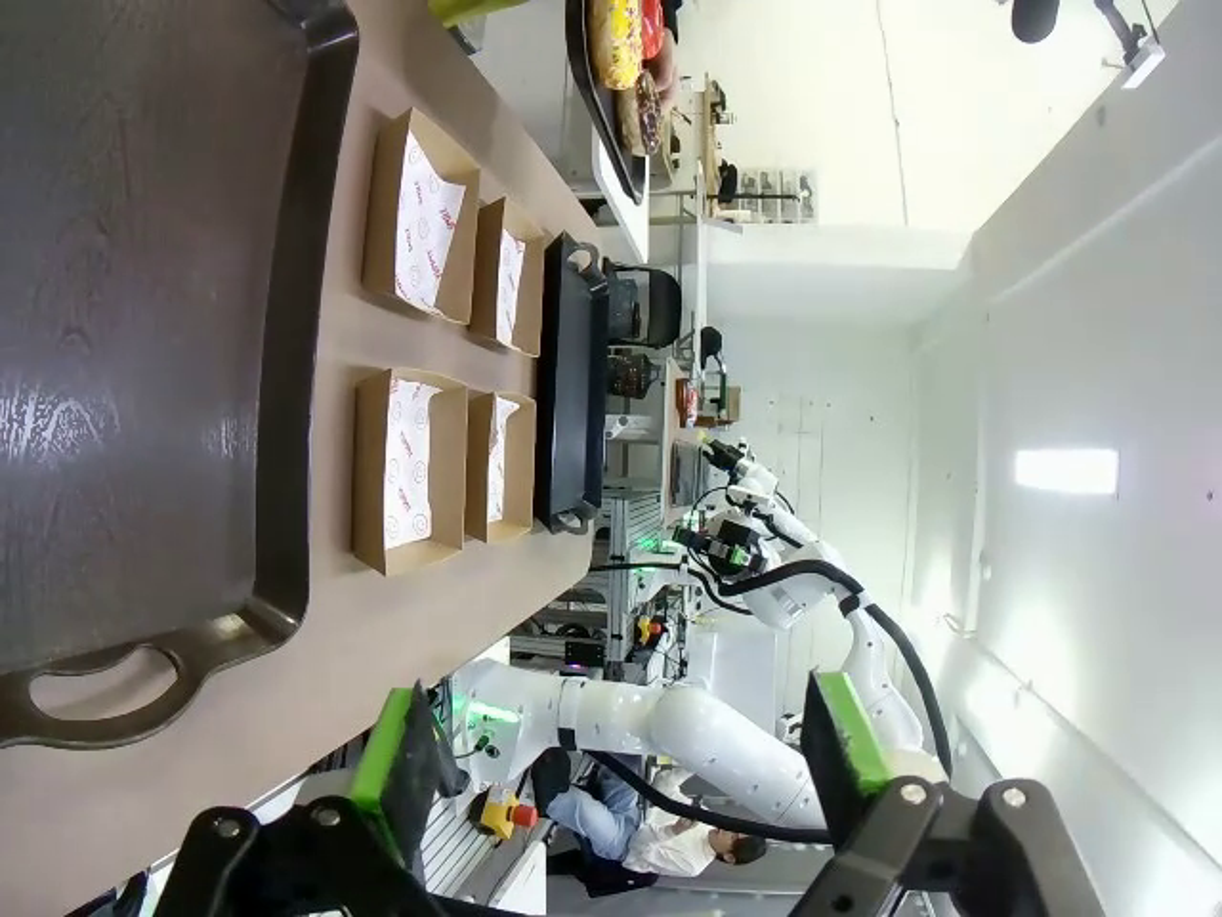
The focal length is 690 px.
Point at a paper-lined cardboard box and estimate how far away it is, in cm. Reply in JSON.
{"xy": [375, 543], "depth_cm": 45.8}
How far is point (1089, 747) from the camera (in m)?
2.082
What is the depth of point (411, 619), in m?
0.549
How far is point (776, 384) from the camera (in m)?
4.782
